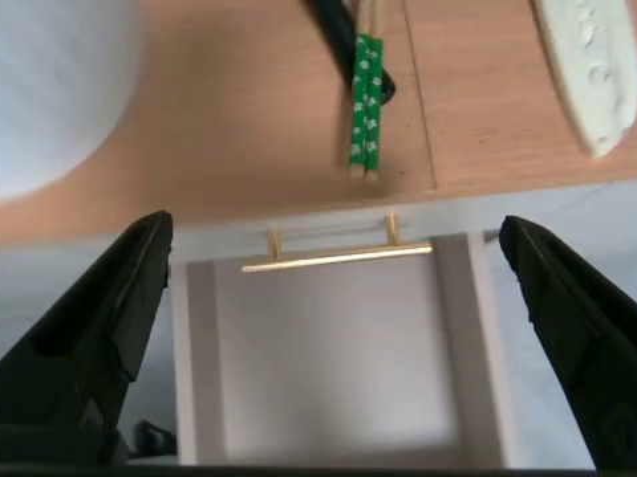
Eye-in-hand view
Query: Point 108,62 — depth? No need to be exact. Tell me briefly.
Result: Somewhere near 0.23 meters.
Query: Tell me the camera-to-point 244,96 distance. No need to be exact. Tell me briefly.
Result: Its depth is about 0.25 meters.
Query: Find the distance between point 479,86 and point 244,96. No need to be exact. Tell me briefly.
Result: Around 0.13 meters, point to point.
